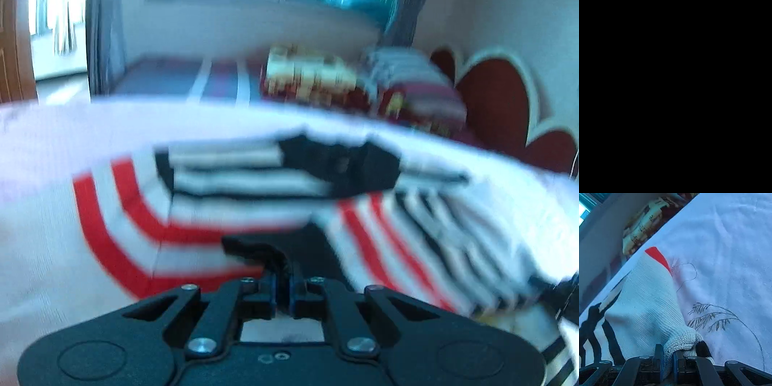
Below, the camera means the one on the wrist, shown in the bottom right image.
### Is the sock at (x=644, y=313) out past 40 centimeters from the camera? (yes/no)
No

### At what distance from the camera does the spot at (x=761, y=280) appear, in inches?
~5.6 inches

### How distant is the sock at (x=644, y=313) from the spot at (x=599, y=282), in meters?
~1.524 meters

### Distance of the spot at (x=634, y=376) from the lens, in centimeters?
~7.0 centimeters

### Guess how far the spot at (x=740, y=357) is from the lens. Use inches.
~4.6 inches

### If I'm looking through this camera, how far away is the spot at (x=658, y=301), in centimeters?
~18.8 centimeters

